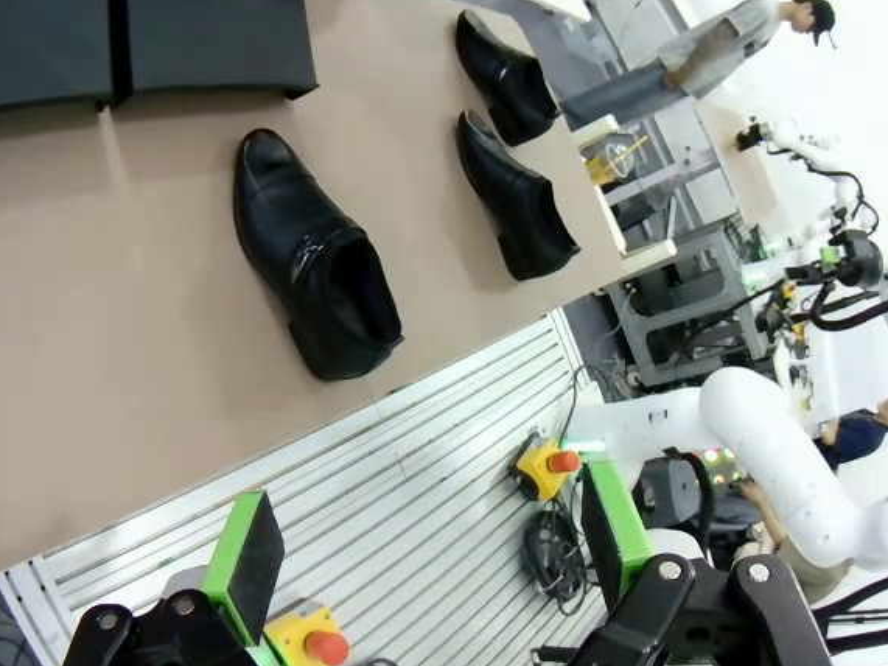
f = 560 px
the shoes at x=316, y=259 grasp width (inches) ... 4
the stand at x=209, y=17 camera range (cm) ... 47
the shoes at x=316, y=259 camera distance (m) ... 0.49
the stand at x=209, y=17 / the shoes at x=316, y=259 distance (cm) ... 27
